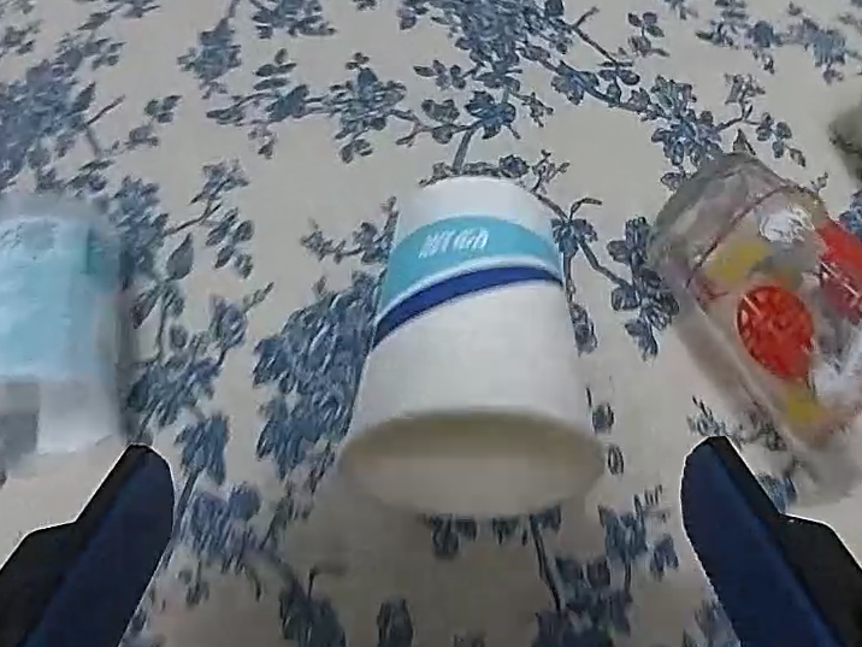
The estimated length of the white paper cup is 97 millimetres.
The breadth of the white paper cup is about 56 millimetres.
